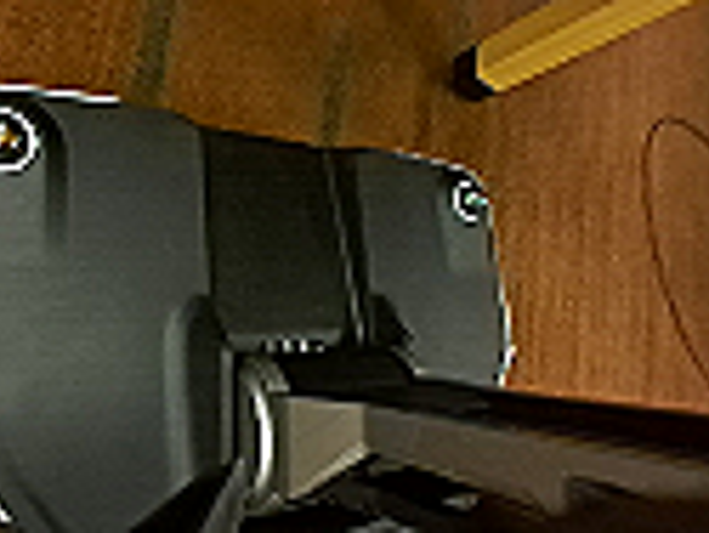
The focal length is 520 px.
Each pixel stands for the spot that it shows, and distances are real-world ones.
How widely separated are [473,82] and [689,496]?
39.87 inches

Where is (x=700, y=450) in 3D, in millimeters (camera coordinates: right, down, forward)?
(139, 75, 218)

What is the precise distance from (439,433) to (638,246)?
144.4cm

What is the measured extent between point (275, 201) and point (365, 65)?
1.727 ft

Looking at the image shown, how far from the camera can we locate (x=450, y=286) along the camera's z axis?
66.0 cm

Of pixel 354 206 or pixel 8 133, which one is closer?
pixel 8 133

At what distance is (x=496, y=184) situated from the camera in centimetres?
119.9

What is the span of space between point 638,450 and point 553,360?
1.122 meters

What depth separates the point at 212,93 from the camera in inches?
31.57

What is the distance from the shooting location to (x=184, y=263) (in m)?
0.460

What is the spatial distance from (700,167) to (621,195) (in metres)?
0.486

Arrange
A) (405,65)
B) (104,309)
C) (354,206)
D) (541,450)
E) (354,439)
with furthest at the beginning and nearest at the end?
(405,65) > (354,206) > (104,309) > (354,439) > (541,450)

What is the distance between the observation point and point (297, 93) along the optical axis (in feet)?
2.926

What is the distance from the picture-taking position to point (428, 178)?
67.1cm

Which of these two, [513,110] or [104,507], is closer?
[104,507]

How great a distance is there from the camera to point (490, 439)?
24.3cm

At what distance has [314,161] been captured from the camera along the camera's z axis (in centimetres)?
62.2

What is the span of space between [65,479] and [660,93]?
6.081 feet

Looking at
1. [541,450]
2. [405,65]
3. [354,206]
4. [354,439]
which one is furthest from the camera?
[405,65]

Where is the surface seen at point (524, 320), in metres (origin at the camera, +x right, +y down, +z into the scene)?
(0.391, 0.125, 1.222)

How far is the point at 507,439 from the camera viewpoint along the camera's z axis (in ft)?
0.780

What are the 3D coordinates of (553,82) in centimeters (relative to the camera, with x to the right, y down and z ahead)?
(50.3, -47.1, 135.0)

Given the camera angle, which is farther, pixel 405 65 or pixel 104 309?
pixel 405 65
